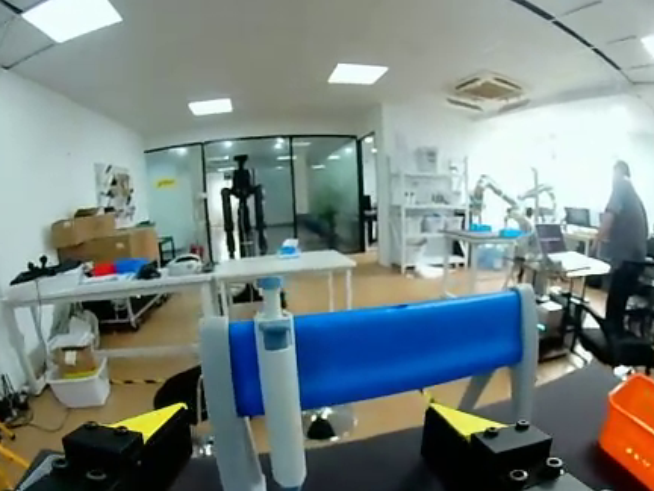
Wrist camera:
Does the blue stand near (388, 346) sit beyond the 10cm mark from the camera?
yes
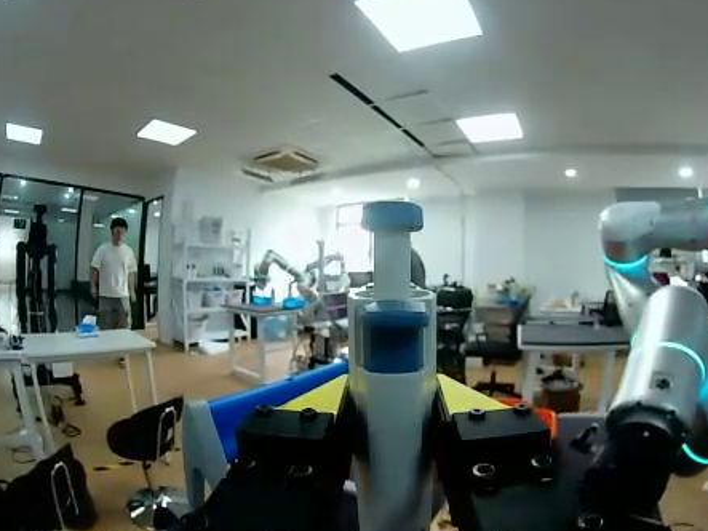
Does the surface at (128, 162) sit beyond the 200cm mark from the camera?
yes
